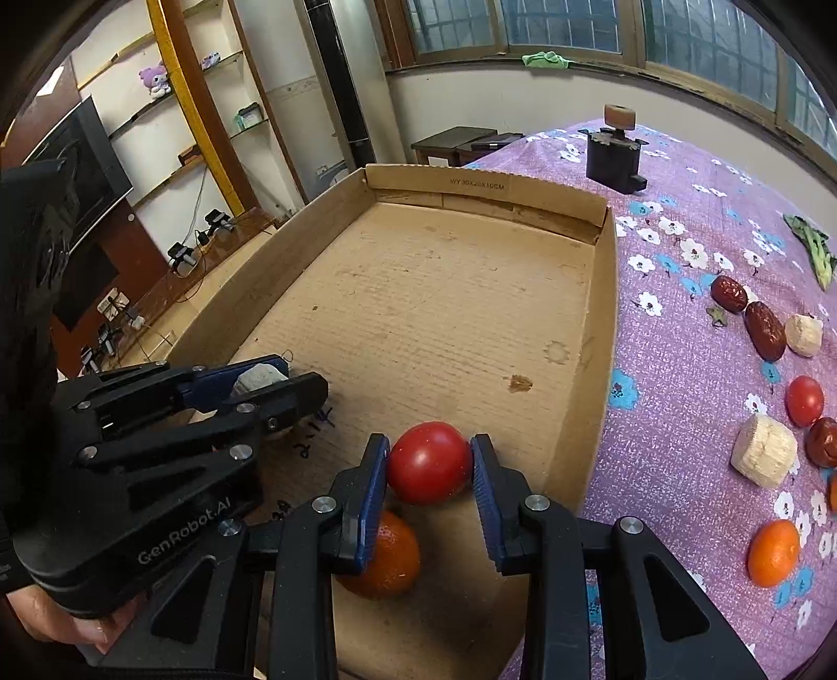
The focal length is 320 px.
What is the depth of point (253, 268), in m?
0.184
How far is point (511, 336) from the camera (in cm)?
16.4
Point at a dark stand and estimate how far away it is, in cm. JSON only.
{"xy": [613, 157], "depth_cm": 22.6}
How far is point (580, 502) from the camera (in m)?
0.085
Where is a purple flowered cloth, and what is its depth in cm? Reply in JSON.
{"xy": [696, 272], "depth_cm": 17.5}
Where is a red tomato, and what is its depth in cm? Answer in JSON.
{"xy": [429, 463], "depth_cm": 10.3}
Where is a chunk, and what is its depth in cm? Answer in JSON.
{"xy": [259, 378], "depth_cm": 12.8}
